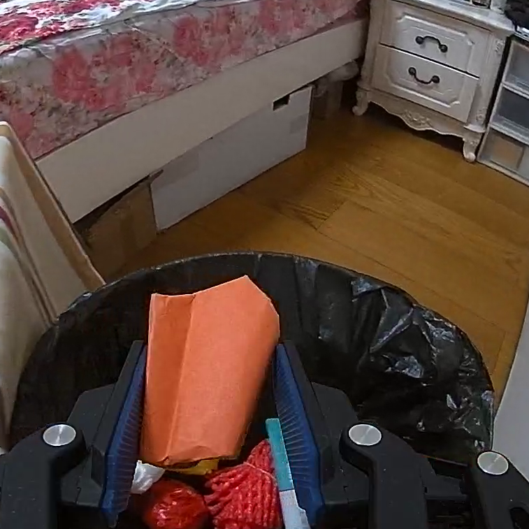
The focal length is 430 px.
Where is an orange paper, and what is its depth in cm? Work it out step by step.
Pixel: (211, 344)
Opposite edges: (146, 367), (265, 376)
Apparent span = sqrt((265 - 146)^2 + (376 - 367)^2) = 119 px
Actual span ≈ 3.1 cm
Distance from the camera = focal length * actual span / apparent span = 430 * 3.1 / 119 = 11.2 cm
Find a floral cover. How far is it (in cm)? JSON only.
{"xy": [79, 38], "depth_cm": 64.2}
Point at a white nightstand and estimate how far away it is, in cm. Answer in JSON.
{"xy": [436, 50], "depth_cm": 128.4}
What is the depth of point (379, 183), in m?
1.325
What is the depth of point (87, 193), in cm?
83.1
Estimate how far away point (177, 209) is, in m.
1.162
